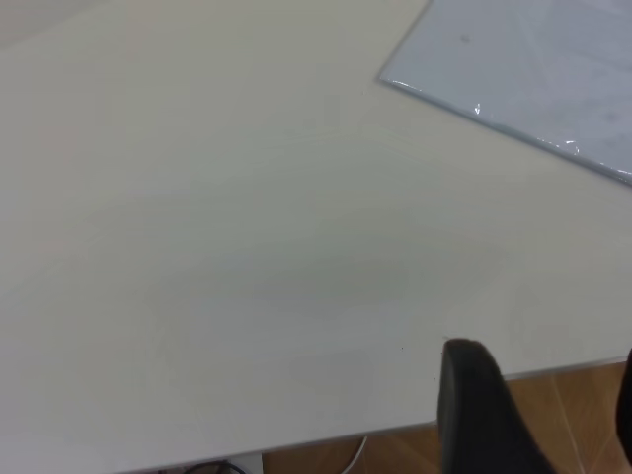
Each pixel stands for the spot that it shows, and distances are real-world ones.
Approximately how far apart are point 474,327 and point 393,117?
211 millimetres

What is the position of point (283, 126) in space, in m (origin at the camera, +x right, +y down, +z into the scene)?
(-0.036, -0.110, 0.567)

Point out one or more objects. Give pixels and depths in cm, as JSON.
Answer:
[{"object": "bag", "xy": [522, 70], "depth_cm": 57.4}]

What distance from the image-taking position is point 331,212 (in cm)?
52.5

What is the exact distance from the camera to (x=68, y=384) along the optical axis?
47.2cm

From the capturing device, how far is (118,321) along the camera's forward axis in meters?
0.492

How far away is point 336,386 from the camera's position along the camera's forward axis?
0.460m

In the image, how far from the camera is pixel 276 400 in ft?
1.500

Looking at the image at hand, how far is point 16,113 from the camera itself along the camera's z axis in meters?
0.590

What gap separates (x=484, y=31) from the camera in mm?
596

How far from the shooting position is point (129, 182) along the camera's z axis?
549 mm

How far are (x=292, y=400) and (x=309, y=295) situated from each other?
0.279 feet

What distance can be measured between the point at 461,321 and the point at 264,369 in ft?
0.523

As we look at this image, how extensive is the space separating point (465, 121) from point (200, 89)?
255 millimetres

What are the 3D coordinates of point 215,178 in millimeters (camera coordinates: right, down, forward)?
(-97, -60, 547)
